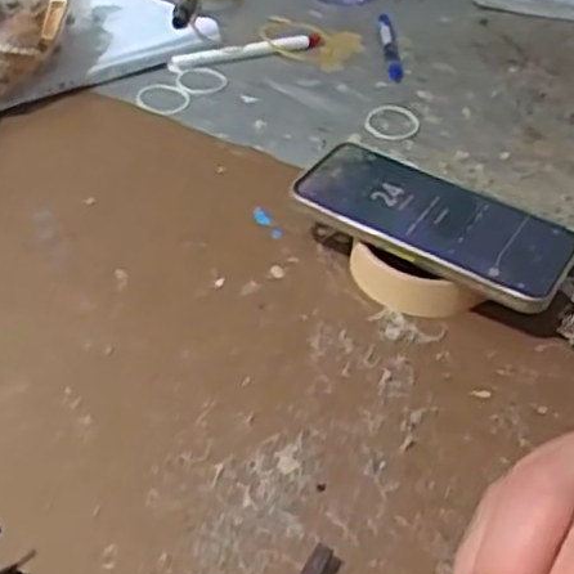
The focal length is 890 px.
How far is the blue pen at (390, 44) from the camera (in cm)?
74.5
